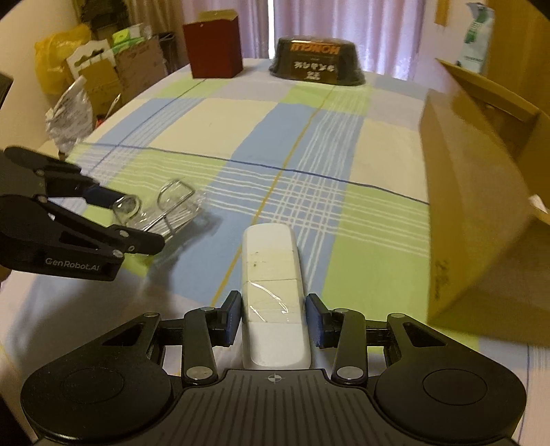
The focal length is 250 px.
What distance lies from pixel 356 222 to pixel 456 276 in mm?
110

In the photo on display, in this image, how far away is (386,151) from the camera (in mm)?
301

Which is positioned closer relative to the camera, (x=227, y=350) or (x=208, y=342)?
(x=208, y=342)

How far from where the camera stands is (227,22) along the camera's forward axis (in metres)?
0.37

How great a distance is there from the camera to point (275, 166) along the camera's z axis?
0.936 feet

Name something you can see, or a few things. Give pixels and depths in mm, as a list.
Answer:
- white case (273, 288): 144 mm

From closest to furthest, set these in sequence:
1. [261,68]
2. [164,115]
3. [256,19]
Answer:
[164,115], [261,68], [256,19]

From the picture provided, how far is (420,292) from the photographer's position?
0.606 ft

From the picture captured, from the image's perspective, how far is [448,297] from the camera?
143 millimetres

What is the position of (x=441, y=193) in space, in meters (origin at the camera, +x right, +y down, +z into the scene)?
(0.159, -0.042, 0.206)

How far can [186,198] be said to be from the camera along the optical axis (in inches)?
8.24

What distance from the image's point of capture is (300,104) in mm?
383

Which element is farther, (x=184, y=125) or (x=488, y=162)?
(x=184, y=125)

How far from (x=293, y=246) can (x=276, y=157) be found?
0.542ft

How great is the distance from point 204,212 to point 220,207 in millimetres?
17

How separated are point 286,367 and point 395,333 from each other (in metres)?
0.07

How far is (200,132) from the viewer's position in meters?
0.34

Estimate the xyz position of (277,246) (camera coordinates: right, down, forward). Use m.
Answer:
(0.002, 0.005, 0.164)
